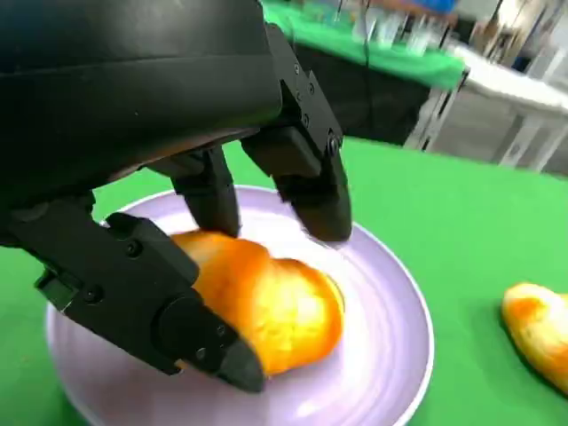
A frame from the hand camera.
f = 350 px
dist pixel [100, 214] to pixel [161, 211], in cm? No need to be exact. 5 centimetres.
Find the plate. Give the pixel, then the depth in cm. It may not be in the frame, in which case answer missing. [382, 356], 19 centimetres
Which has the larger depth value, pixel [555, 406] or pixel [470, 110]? Pixel [470, 110].
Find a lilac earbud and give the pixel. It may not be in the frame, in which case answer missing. missing
